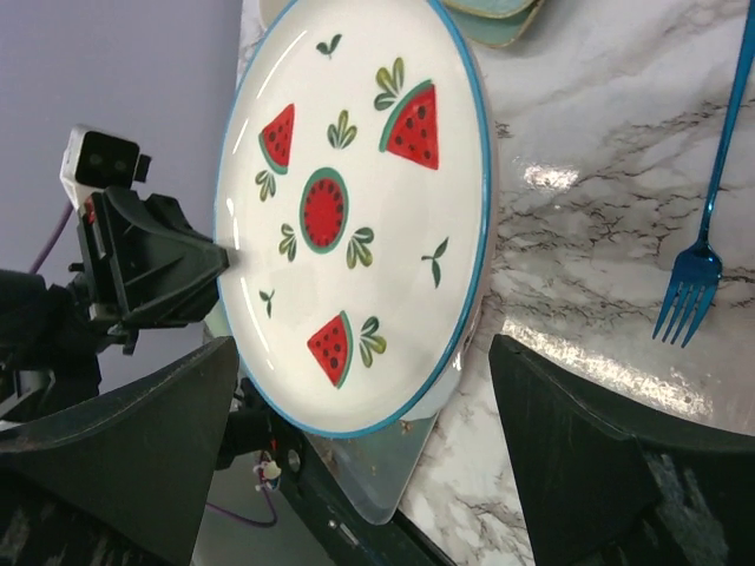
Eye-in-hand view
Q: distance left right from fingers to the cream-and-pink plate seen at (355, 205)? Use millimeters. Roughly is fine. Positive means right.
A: -4
